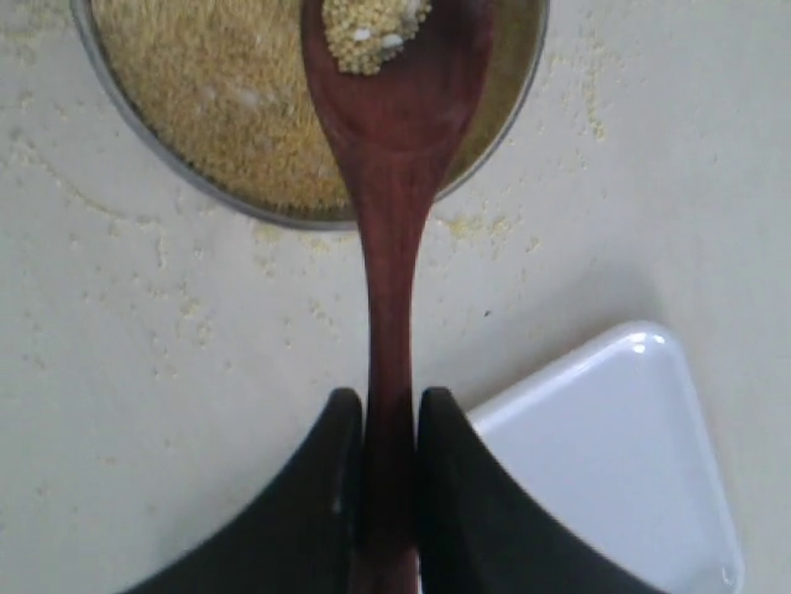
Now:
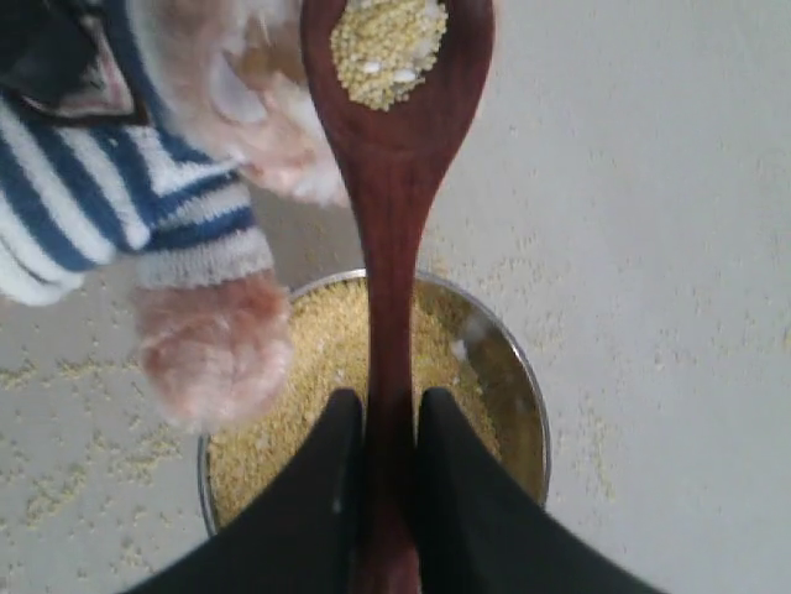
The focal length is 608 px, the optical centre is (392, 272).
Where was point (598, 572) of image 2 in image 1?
on the gripper
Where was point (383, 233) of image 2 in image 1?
moved
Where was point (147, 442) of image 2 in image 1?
[24, 8]
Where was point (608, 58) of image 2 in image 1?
out of view
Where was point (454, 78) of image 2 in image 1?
moved
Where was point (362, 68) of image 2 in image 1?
moved
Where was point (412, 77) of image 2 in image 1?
moved
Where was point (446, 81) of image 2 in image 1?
moved
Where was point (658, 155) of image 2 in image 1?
out of view
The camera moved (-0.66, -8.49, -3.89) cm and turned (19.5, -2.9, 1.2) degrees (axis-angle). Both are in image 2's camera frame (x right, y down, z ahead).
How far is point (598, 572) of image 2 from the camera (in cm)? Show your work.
Same point in image 1: it moves with the camera, so can't triangulate
Depth by eye ≈ 6.3 cm
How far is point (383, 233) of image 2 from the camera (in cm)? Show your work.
Same point in image 1: it moved, so can't triangulate
Depth by eye ≈ 10.9 cm
